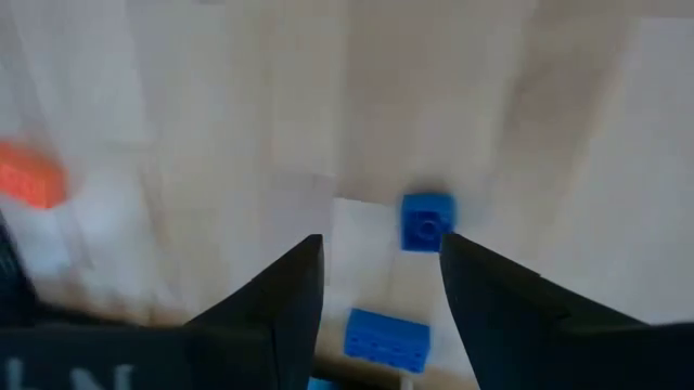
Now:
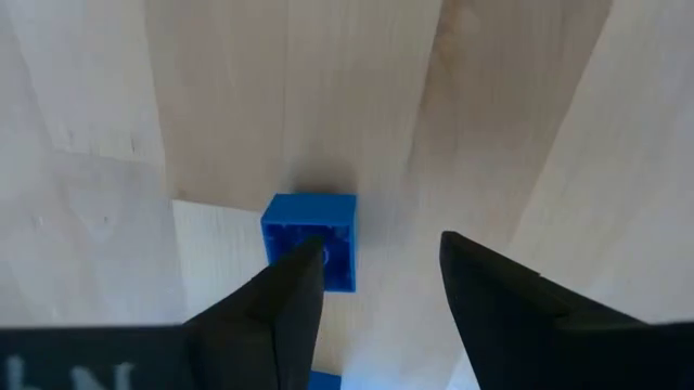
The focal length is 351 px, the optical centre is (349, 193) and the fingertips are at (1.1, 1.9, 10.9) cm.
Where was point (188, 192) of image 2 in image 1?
[346, 193]
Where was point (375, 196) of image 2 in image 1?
[465, 194]
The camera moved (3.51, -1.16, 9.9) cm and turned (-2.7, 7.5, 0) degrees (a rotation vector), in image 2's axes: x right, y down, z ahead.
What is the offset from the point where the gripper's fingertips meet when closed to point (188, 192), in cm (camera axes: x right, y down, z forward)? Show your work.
Same point in image 1: (346, 193)
Lens distortion: small
Corrected for the turn = (346, 193) rotated by (2.7, -7.5, 0) degrees = (300, 176)
Parallax in x = 300 - 188 = 112 px
Pixels from centre = 300 - 349 = -49 px
Depth = (focal length × move right - pixels from centre × move ahead) / parallax = (351 × 3.51 - (-49) × 9.9) / 112 = (1232.01 - (-485.1)) / 112 = 1717.11 / 112 = 15.3 cm
Right of the camera = (x - centre x) × depth / focal length = (188 - 349) × 15.3 / 351 = -7.0 cm
Down from the camera = (y - centre y) × depth / focal length = (192 - 193) × 15.3 / 351 = 0.0 cm
From the fingertips = (right, down, depth) - fingertips = (-7.0, 0.0, 15.3) - (1.1, 1.9, 10.9) = (-8.1, -1.9, 4.4) cm
If I closed now, would that point be between the fingertips? no
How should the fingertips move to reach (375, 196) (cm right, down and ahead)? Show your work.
Same point in image 1: (465, 194)
Lens distortion: small
Corrected for the turn = (465, 194) rotated by (2.7, -7.5, 0) degrees = (416, 178)
Parallax in x = 416 - 375 = 41 px
Pixels from centre = 416 - 349 = 67 px
Depth = (focal length × move right - pixels from centre × move ahead) / parallax = (351 × 3.51 - 67 × 9.9) / 41 = (1232.01 - 663.3) / 41 = 568.71 / 41 = 13.9 cm
Right of the camera = (x - centre x) × depth / focal length = (375 - 349) × 13.9 / 351 = 1.0 cm
Down from the camera = (y - centre y) × depth / focal length = (196 - 193) × 13.9 / 351 = 0.1 cm
From the fingertips = (right, down, depth) - fingertips = (1.0, 0.1, 13.9) - (1.1, 1.9, 10.9) = (-0.1, -1.8, 3.0) cm
If I closed now, would that point be between the fingertips? no
